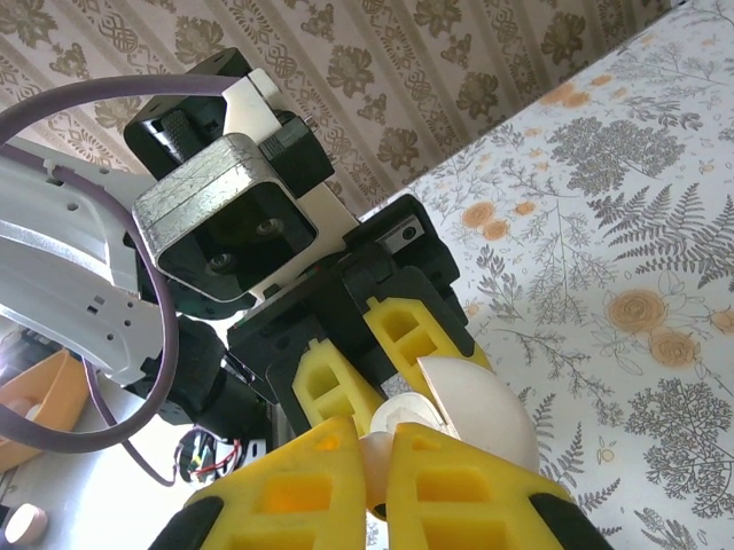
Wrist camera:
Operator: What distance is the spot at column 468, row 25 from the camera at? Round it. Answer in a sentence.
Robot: The spot at column 468, row 25 has a depth from the camera of 61 cm.
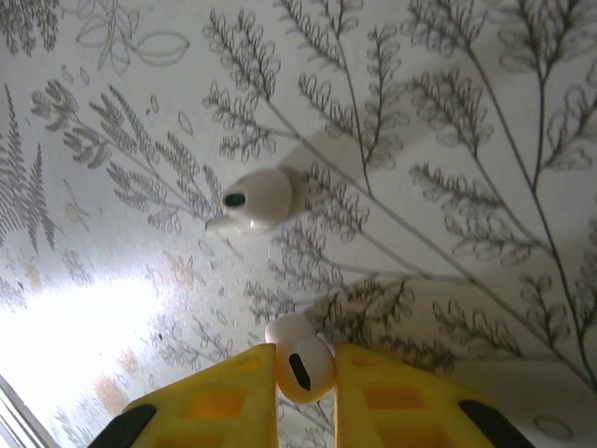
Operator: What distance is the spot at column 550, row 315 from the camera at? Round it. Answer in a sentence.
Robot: The spot at column 550, row 315 has a depth from the camera of 7 cm.
